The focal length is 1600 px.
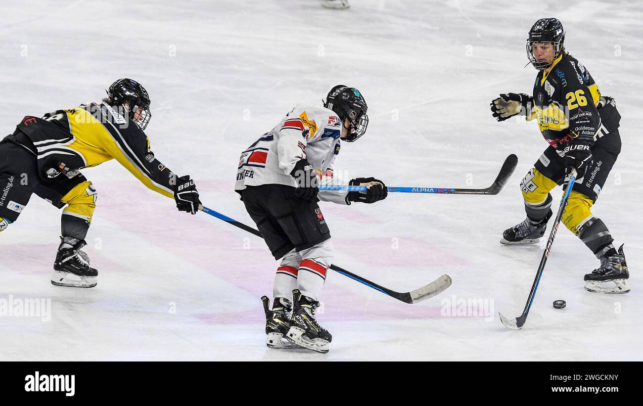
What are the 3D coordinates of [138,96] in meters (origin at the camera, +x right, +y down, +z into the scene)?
(-1.02, -0.59, 8.88)

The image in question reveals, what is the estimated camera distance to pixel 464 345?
7715 millimetres

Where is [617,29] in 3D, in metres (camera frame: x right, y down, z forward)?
(3.87, -2.28, 20.92)

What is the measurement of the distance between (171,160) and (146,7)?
758 cm

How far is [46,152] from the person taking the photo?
28.2ft

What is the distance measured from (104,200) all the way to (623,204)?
3.98 m

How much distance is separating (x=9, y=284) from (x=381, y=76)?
29.9ft

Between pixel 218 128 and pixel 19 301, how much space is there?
21.3 ft

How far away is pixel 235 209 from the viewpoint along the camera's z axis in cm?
1186

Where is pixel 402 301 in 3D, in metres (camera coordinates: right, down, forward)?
(0.45, 0.54, 8.79)

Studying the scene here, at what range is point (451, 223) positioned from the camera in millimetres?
11609

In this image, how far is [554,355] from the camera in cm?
752

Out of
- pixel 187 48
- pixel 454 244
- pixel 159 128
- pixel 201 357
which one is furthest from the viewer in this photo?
pixel 187 48

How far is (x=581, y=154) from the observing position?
9430mm

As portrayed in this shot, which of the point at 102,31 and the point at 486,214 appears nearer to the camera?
the point at 486,214

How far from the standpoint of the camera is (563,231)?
11.6m

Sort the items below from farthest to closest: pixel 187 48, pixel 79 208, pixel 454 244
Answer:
pixel 187 48, pixel 454 244, pixel 79 208

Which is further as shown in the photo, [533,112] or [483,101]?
[483,101]

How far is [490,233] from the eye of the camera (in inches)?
447

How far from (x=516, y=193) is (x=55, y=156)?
17.2 feet

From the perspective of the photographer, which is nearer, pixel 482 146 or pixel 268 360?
pixel 268 360

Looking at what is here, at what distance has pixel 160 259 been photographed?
1006 centimetres
